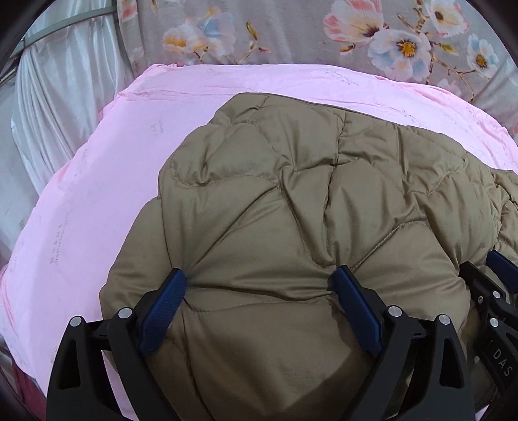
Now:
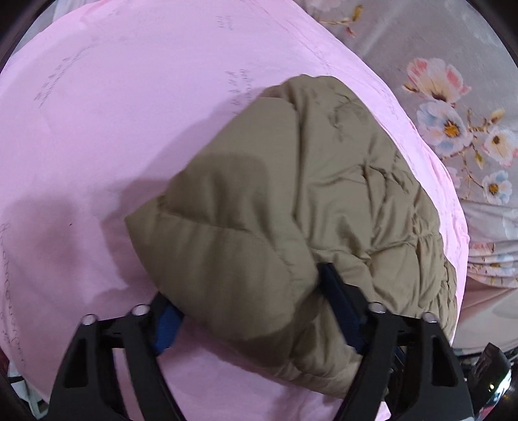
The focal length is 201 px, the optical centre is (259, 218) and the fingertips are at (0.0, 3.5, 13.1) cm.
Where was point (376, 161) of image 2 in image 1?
[309, 156]
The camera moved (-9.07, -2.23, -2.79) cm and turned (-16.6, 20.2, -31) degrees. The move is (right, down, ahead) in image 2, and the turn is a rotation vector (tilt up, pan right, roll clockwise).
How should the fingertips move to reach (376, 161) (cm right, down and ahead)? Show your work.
Match in image 1: (309, 156)
Lens distortion: too large to triangulate
Depth ≈ 15.5 cm
Right of the camera ≈ 10.5 cm
Down from the camera ≈ -5.2 cm
Offset = (right, down, depth) − fingertips = (10.5, -5.2, 15.5) − (0.0, 3.5, 13.1) = (10.5, -8.7, 2.4) cm
If I closed now, would that point be between the fingertips? no
